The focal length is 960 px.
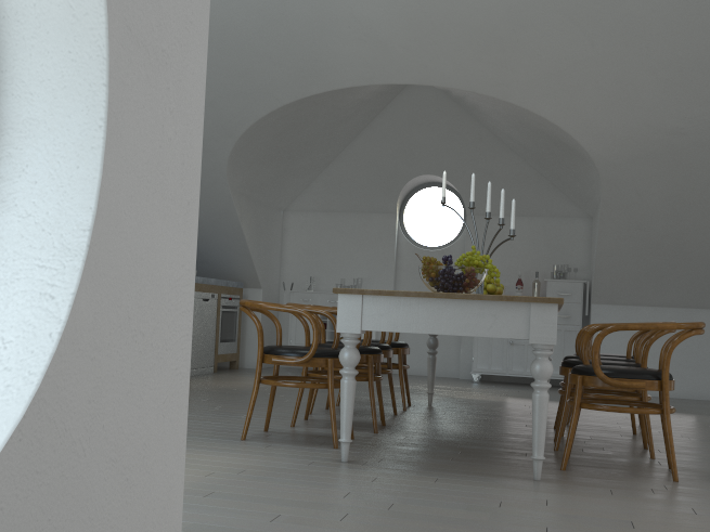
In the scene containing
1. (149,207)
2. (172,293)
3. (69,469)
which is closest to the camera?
(69,469)

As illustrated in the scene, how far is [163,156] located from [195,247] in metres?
0.29

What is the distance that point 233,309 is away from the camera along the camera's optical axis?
10273mm

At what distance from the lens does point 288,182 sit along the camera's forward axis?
424 inches

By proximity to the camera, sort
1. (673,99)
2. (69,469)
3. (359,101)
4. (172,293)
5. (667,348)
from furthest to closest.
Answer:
(359,101) → (673,99) → (667,348) → (172,293) → (69,469)

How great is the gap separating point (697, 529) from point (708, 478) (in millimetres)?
1295

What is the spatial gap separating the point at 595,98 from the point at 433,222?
3849cm

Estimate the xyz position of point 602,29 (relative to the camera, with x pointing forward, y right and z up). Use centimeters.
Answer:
(754, 188, 180)

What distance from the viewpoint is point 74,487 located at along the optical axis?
66.9 inches

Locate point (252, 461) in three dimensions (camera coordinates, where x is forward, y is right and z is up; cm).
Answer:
(428, -46, -88)

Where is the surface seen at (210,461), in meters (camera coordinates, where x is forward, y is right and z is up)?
(4.21, -0.64, -0.86)

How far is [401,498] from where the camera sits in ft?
11.9

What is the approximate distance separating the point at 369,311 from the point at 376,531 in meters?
1.49

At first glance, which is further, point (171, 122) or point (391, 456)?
point (391, 456)

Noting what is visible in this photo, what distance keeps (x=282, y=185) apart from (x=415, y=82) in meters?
2.92

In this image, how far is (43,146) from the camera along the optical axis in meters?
1.80

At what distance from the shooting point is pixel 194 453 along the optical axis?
173 inches

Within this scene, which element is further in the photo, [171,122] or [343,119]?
[343,119]

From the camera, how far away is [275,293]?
1138 centimetres

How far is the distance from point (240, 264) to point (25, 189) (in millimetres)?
8788

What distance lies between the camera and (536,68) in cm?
791

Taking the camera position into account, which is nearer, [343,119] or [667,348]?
[667,348]

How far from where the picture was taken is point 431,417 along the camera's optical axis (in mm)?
6622
